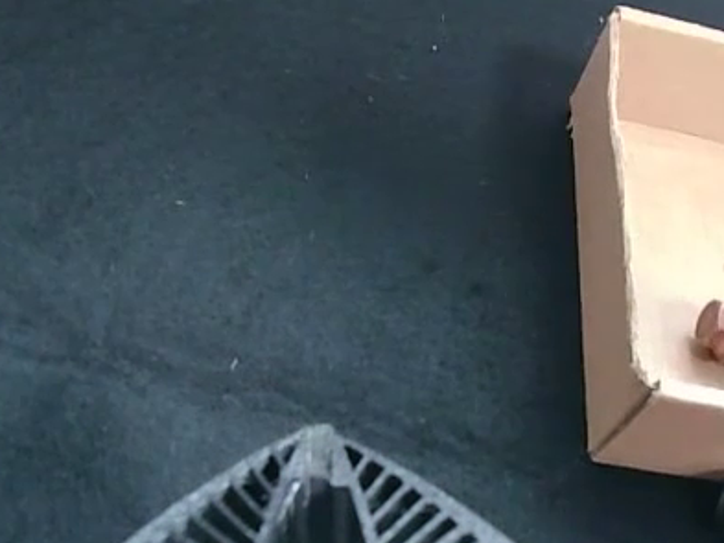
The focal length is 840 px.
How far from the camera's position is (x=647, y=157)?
312mm

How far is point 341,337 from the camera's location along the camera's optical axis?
23.9cm

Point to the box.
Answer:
[640, 258]

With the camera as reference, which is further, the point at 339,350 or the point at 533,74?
the point at 533,74

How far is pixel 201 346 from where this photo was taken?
22.9 centimetres

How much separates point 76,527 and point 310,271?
9.8 centimetres

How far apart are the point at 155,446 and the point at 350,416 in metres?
0.050

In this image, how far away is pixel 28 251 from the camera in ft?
0.787

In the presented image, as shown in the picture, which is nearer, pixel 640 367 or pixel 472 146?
pixel 640 367

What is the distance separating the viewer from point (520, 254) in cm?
27.2

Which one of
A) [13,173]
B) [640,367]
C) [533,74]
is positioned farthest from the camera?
[533,74]

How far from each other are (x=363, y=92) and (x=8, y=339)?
154mm

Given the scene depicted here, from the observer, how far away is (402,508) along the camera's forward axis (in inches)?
4.34

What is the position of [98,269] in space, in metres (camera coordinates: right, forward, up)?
(-0.074, 0.240, 0.000)

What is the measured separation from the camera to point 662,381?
0.630ft

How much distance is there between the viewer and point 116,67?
29.6 cm

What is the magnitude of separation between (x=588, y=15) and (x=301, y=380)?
0.235 m

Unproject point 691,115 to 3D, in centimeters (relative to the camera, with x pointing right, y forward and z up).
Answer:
(12.5, 31.7, 5.9)
